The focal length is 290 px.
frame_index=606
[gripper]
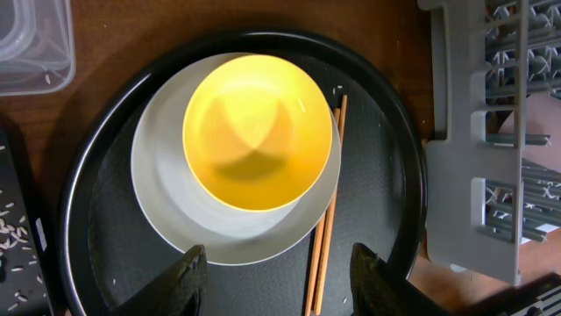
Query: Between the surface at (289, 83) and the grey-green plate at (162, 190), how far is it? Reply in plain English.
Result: The distance separating the grey-green plate at (162, 190) and the surface at (289, 83) is roughly 0.141 meters.
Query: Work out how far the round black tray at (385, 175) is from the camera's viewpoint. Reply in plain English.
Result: The round black tray at (385, 175) has a depth from the camera of 0.333 meters.
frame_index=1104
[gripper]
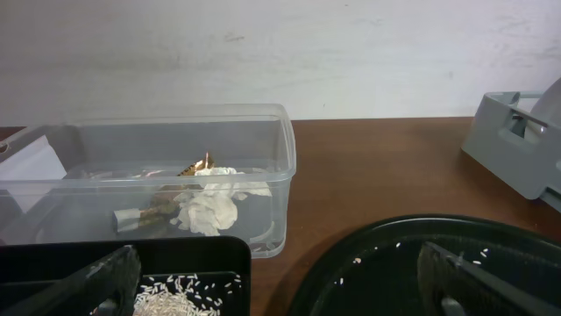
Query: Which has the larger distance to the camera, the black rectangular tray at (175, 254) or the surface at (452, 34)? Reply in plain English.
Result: Between the surface at (452, 34) and the black rectangular tray at (175, 254), the one that lies farther from the camera is the surface at (452, 34).
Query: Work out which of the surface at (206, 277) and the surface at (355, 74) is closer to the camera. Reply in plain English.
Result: Between the surface at (206, 277) and the surface at (355, 74), the lens is nearest to the surface at (206, 277).
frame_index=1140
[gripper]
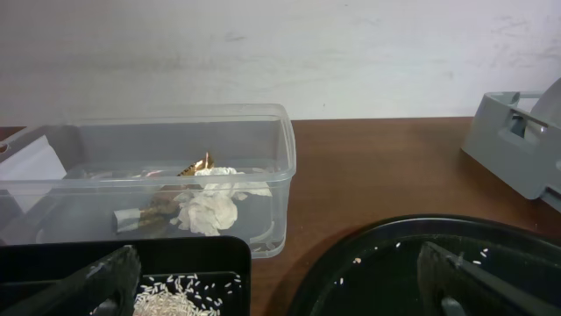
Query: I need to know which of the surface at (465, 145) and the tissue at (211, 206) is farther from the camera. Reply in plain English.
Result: As for the surface at (465, 145) and the tissue at (211, 206), the farther away is the surface at (465, 145).
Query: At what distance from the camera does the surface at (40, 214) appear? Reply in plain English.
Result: The surface at (40, 214) is at a depth of 0.288 meters.
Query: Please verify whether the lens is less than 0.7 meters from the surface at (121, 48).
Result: Yes
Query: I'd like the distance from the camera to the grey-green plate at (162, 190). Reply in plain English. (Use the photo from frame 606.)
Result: The depth of the grey-green plate at (162, 190) is 0.241 meters.
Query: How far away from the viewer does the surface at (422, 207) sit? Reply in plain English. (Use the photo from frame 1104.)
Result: The camera sees the surface at (422, 207) at a depth of 0.378 meters.
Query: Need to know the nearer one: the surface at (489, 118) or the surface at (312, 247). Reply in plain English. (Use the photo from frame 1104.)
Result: Of the two, the surface at (489, 118) and the surface at (312, 247), the one nearest the camera is the surface at (312, 247).
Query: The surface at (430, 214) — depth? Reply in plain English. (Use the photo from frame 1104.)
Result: The camera sees the surface at (430, 214) at a depth of 0.334 meters.
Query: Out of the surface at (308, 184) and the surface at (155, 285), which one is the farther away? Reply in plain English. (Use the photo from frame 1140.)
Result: Of the surface at (308, 184) and the surface at (155, 285), the more distant from the viewpoint is the surface at (308, 184).
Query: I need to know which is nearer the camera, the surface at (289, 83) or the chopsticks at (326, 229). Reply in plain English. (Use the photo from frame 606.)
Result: Comparing how far the surface at (289, 83) and the chopsticks at (326, 229) are from the camera, the nearer is the surface at (289, 83).
